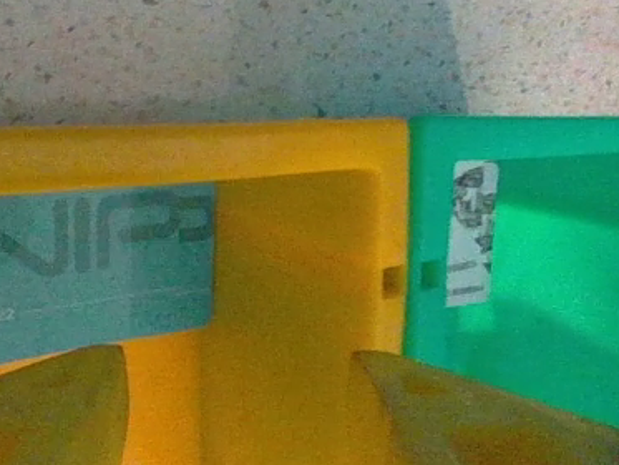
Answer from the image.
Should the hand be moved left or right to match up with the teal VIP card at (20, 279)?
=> Left.
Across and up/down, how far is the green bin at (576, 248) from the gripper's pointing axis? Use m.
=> Right 0.117 m, then down 0.060 m.
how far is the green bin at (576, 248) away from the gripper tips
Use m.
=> Around 0.176 m.
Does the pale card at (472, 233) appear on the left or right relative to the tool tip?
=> Right.
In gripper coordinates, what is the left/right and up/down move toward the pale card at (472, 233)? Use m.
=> Right 0.088 m, then down 0.066 m.
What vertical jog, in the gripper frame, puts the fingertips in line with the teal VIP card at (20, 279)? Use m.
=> Down 0.033 m.
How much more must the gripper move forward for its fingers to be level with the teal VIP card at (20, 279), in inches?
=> Around 2.5 in.
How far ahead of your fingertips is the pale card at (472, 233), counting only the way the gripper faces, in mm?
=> Around 135 mm.
